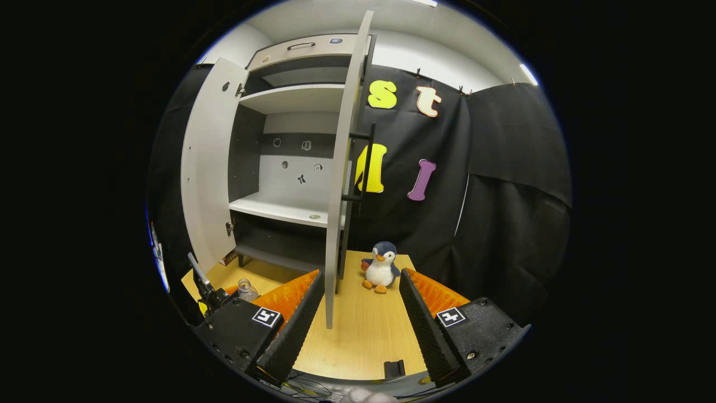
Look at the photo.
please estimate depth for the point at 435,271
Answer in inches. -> 46.2 inches.
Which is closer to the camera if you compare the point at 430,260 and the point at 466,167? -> The point at 466,167.
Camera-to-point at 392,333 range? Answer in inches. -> 16.1 inches.
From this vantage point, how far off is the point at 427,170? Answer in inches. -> 35.5 inches.
